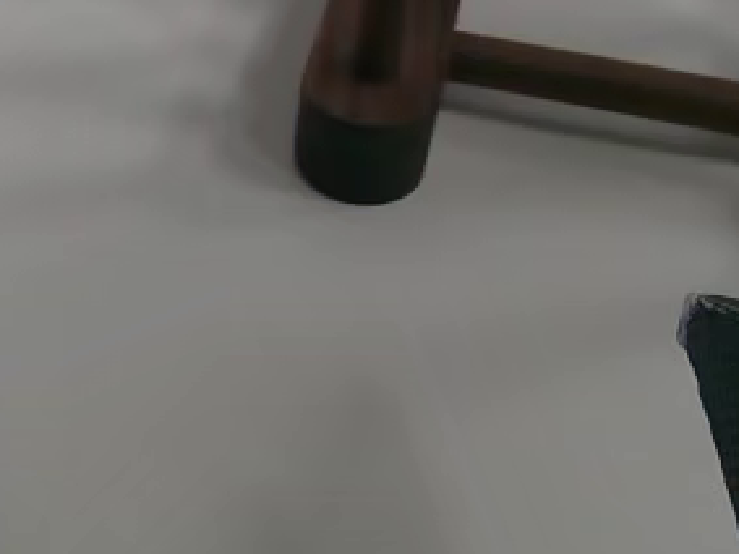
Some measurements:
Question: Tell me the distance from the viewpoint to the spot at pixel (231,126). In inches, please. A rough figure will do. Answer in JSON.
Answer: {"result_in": 8}

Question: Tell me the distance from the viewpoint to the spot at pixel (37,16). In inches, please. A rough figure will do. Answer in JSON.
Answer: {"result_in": 8}

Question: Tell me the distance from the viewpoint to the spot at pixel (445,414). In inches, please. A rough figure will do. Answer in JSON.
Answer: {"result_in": 6}

